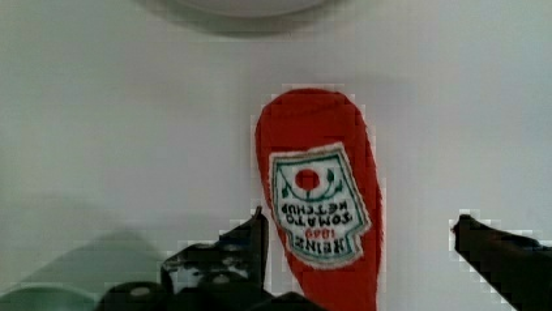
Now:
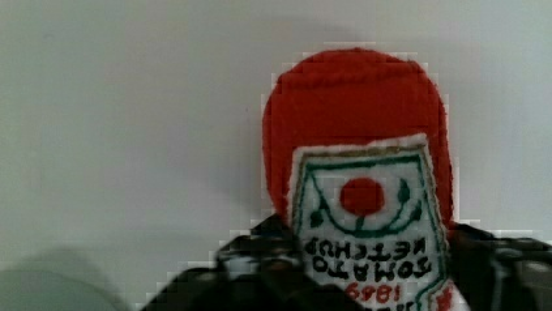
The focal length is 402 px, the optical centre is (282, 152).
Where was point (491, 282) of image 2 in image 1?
on the gripper
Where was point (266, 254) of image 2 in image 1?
on the gripper
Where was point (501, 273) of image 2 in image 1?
on the gripper
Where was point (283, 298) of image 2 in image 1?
on the gripper
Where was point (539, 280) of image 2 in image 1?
on the gripper
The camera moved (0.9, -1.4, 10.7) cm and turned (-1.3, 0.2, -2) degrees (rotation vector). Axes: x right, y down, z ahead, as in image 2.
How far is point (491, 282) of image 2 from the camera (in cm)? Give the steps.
Match in image 1: it moves with the camera, so can't triangulate
Depth: about 12.5 cm
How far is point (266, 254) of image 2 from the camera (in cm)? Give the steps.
Match in image 1: it moves with the camera, so can't triangulate
Depth: about 12.1 cm
